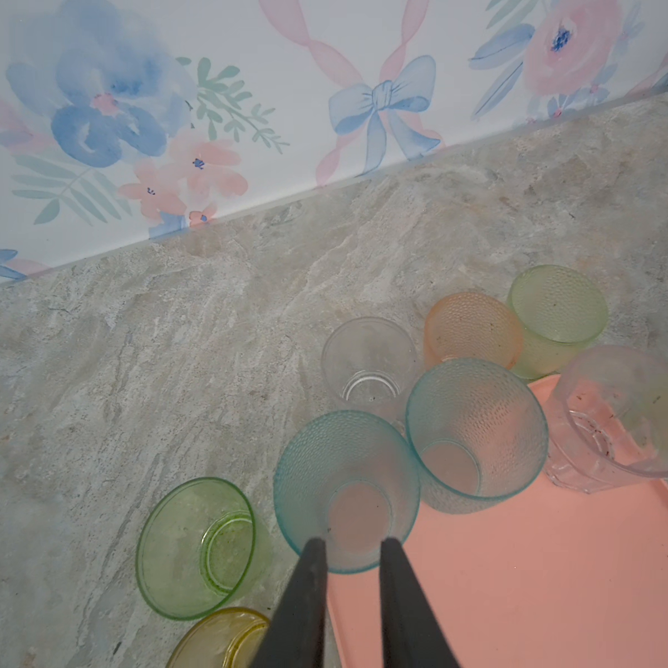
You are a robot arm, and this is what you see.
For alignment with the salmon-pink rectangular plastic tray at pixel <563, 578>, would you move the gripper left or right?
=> Relative to my fingers, the salmon-pink rectangular plastic tray at pixel <563, 578> is on my right.
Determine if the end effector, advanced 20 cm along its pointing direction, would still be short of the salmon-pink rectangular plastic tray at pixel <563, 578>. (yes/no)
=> No
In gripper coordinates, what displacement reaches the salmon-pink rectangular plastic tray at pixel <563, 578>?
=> The fingertips will meet the salmon-pink rectangular plastic tray at pixel <563, 578> after a gripper-frame move of 15.2 cm to the right, 17.7 cm down and 10.8 cm forward.
